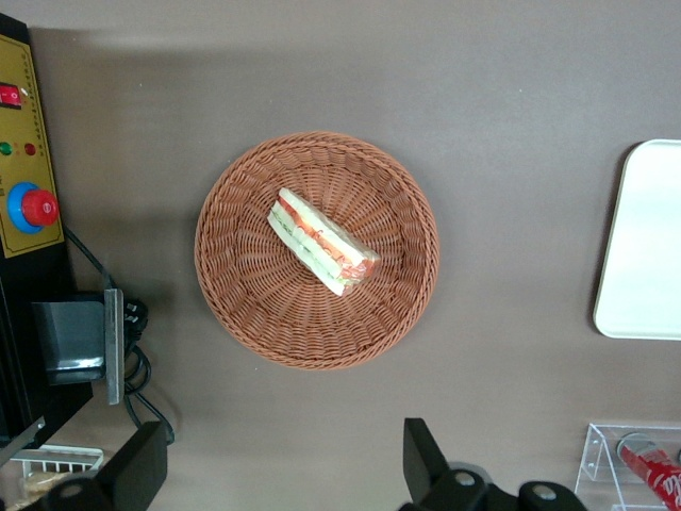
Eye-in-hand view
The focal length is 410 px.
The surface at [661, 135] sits 20 in from the camera.
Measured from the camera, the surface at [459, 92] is 20 in away.
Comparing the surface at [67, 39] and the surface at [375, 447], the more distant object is the surface at [375, 447].
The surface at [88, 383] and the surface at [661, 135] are 33 in apart.
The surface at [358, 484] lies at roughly 25 in from the camera.
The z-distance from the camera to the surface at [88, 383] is 23 in.
